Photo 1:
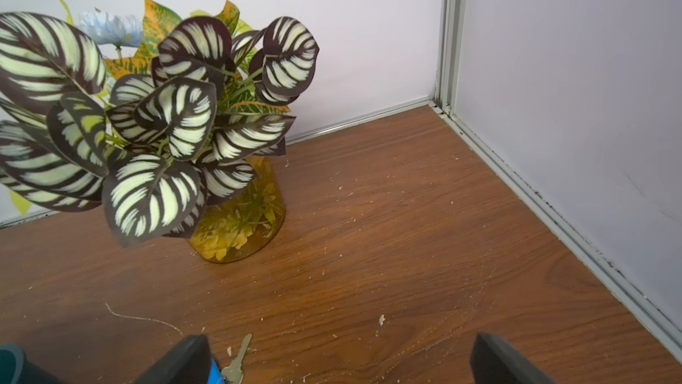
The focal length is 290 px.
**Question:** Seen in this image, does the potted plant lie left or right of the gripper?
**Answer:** Left.

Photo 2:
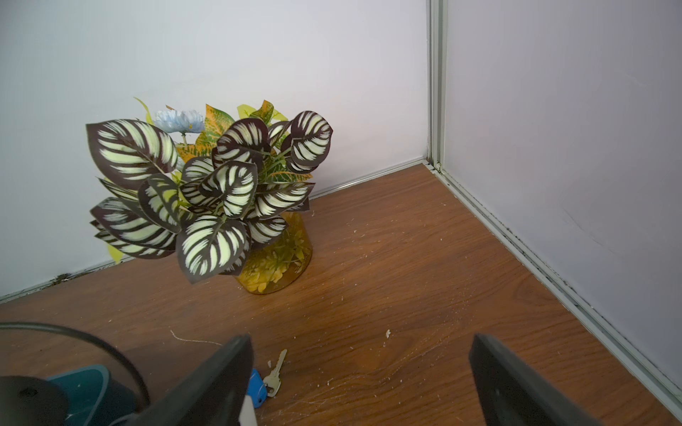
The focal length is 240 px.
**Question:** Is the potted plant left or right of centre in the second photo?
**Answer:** Left.

